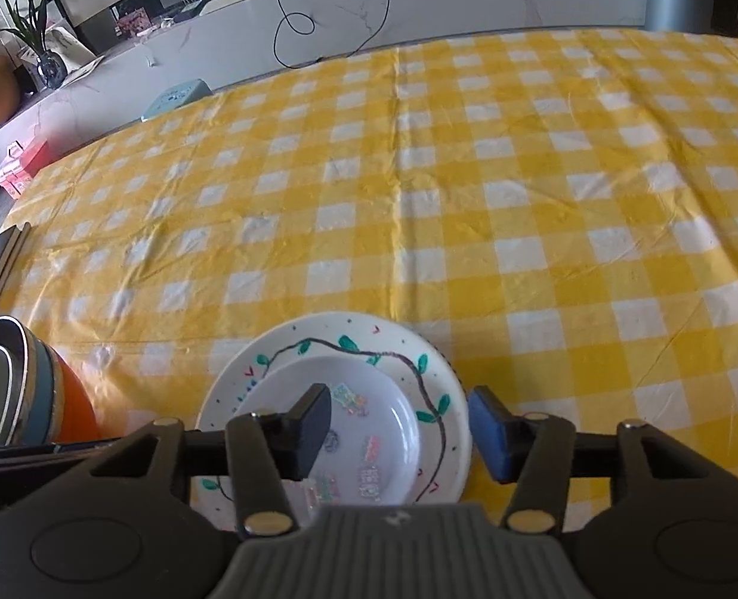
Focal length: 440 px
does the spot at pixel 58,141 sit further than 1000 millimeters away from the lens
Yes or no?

Yes.

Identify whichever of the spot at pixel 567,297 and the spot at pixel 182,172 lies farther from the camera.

The spot at pixel 182,172.

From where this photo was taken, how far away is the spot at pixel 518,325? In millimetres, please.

244 millimeters.

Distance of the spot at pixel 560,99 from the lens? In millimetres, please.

357 millimeters.

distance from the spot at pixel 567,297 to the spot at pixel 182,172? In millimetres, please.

387 millimeters.

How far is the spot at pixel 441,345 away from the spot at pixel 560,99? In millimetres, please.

272 millimeters.

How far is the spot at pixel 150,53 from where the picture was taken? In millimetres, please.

1351 millimeters.

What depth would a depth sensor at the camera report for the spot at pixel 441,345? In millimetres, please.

250 millimeters.

